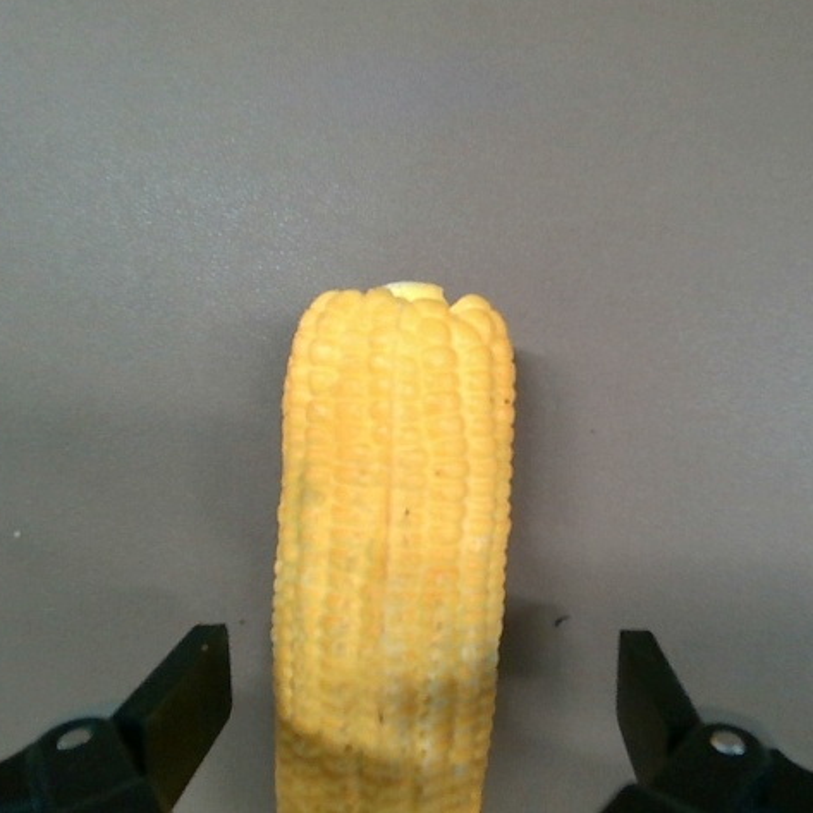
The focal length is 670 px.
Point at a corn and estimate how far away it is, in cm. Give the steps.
Location: (397, 401)
Opposite edges: (278, 544), (505, 556)
Apparent size = √((505 - 278)² + (556 - 544)²) = 227 px
Real size ≈ 4.8 cm
Depth = focal length × real size / apparent size = 670 × 4.8 / 227 = 14.2 cm
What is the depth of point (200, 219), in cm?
17.7
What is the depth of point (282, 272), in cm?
17.7
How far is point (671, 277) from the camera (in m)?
0.176
